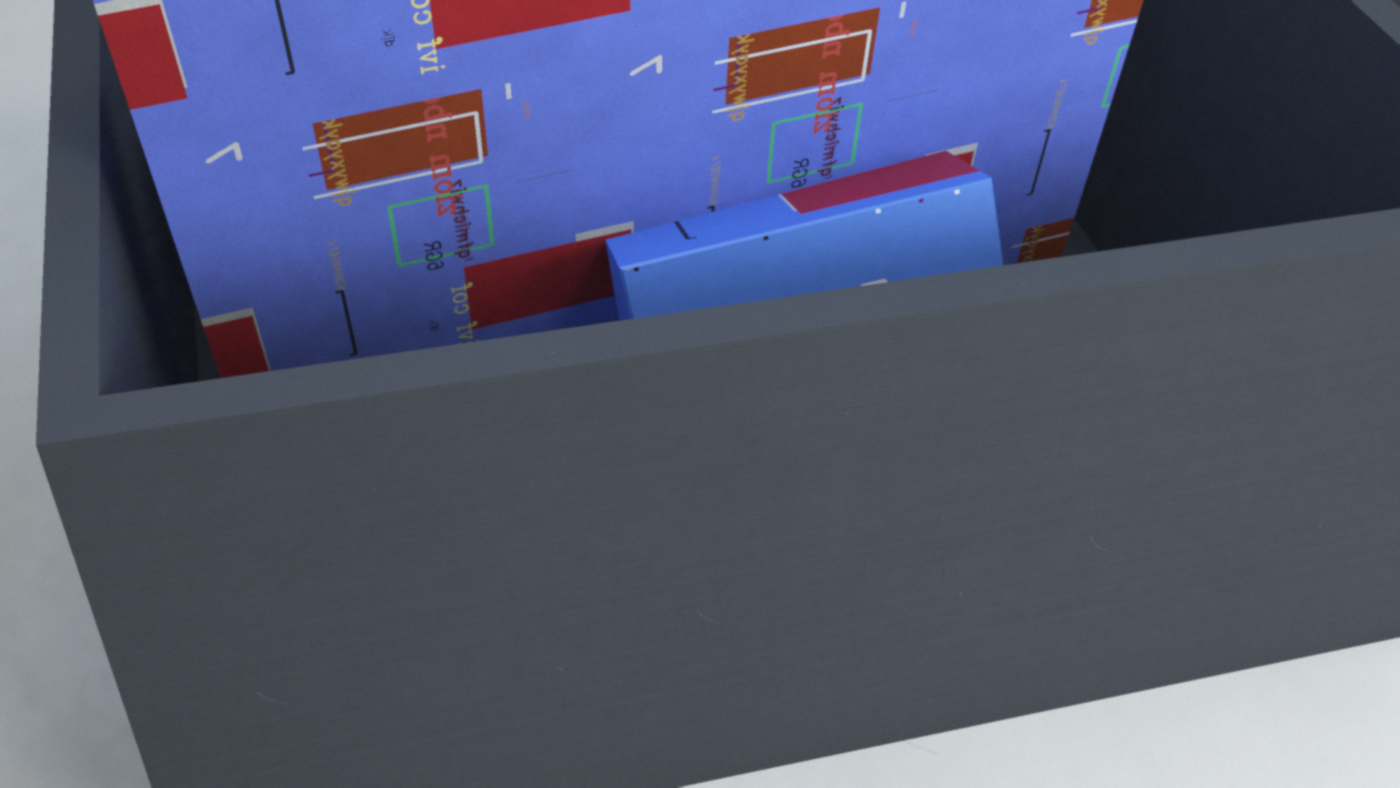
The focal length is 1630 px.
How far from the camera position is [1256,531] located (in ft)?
1.523

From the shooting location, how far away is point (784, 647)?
44.2 cm

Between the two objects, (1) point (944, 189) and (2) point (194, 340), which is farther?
(2) point (194, 340)

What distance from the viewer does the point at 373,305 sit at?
1.483 ft

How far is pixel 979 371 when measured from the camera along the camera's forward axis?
389 millimetres

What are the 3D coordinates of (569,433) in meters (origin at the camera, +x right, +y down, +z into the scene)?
(-0.029, 0.009, 0.367)

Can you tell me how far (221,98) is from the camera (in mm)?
379

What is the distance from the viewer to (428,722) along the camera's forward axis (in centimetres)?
42.4

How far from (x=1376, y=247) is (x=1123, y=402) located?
0.231 ft

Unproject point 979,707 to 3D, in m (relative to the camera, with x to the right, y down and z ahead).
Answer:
(0.083, 0.094, 0.488)

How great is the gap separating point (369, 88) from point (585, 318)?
0.118m

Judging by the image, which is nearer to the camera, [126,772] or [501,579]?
[501,579]

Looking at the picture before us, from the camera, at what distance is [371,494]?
36.4 centimetres

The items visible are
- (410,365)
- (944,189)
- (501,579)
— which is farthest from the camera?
(944,189)

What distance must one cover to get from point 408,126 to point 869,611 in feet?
0.577

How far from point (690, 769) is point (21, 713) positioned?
0.200m

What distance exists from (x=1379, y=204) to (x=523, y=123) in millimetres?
257

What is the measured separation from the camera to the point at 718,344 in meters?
0.361

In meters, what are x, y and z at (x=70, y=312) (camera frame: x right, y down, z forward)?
(-0.139, -0.018, 0.360)

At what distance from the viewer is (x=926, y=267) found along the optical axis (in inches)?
17.65

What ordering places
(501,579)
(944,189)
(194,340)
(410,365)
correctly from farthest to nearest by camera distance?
(194,340) → (944,189) → (501,579) → (410,365)

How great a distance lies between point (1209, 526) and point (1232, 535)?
0.035ft
